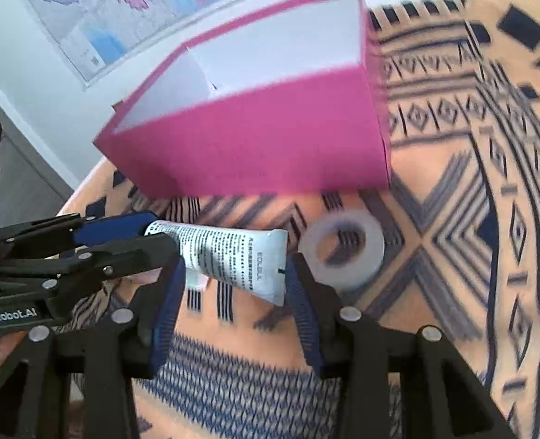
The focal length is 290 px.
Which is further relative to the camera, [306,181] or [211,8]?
[211,8]

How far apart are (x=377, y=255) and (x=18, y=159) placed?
1.521 metres

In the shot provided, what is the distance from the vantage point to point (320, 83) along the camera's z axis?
14.6cm

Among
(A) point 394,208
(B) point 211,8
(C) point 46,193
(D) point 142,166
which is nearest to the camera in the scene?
(A) point 394,208

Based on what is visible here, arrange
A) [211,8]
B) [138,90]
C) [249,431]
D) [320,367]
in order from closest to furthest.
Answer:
1. [320,367]
2. [249,431]
3. [138,90]
4. [211,8]

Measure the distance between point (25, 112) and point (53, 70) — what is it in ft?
1.792

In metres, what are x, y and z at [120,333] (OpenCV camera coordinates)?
(-0.040, 0.033, 0.067)

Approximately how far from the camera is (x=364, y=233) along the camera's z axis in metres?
0.185

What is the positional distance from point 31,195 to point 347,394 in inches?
60.59

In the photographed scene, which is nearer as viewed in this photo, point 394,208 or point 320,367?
point 320,367

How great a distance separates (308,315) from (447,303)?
10.5 centimetres

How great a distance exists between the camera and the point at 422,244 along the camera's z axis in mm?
167

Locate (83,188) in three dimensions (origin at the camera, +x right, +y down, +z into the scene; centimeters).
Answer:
(-36.3, -5.4, 47.2)

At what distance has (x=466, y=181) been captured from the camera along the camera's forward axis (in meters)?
0.174

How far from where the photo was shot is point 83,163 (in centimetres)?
106.1

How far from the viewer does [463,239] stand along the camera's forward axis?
15.3 cm

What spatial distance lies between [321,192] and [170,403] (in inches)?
7.80

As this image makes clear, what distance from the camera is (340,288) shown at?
0.172 metres

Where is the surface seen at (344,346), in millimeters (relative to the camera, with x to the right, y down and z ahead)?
(22, 36, 73)

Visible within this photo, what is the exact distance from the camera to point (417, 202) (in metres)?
0.186

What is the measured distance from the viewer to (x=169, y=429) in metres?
0.148

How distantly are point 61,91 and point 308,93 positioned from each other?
0.941 m

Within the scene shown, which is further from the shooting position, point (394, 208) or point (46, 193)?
point (46, 193)
